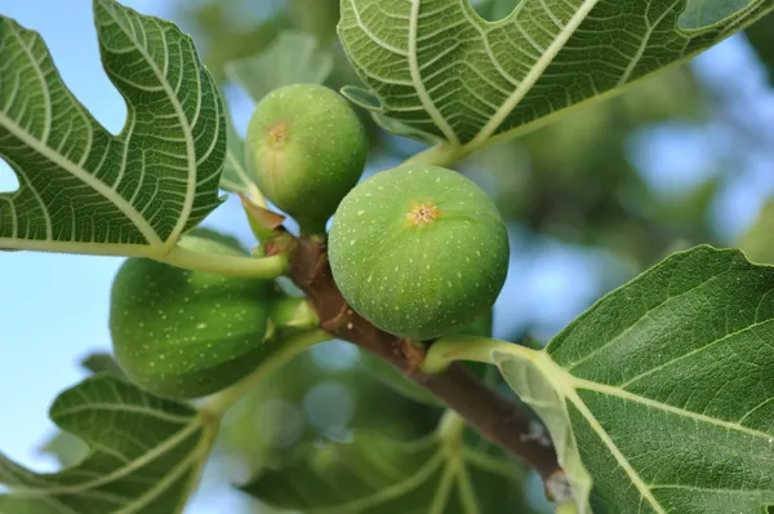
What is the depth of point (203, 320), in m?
0.497
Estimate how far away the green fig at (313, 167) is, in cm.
48.9
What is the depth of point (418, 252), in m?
0.458
